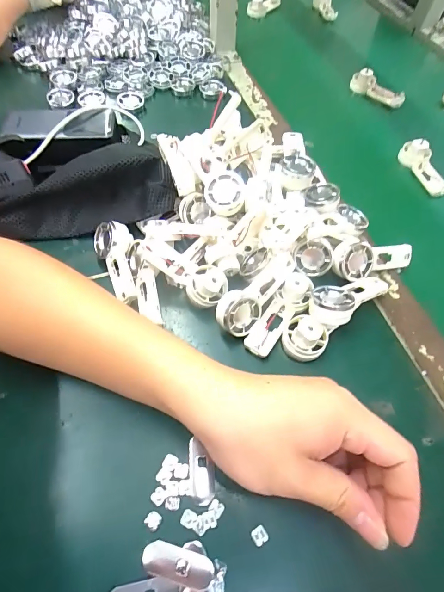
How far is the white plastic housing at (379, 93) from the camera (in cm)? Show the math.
Edges: (351, 77), (405, 99)
Actual size ≈ 9.7 cm
Size in the image = √((405 - 351)² + (99 - 77)²) = 58 px
Focal length ≈ 340 px
Depth = focal length · actual size / size in the image = 340 · 9.7 / 58 = 56.9 cm
